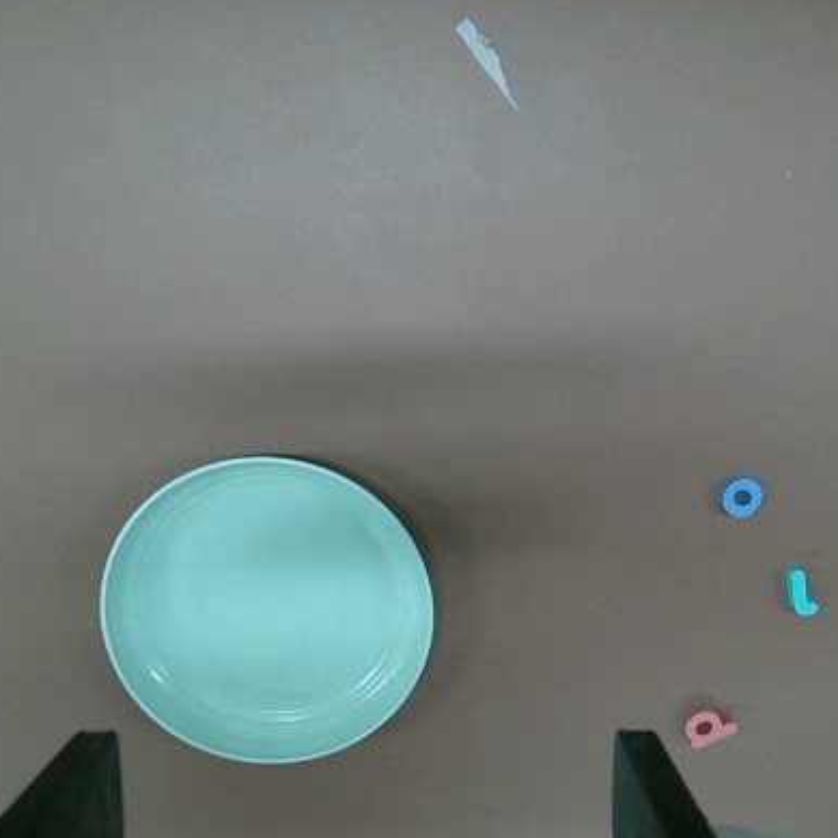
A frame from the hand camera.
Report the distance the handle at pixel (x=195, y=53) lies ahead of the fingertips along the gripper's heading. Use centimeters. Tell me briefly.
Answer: I can't spot any handle.
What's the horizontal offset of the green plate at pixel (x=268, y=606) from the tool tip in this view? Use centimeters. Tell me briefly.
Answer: From here, 8.6 cm left.
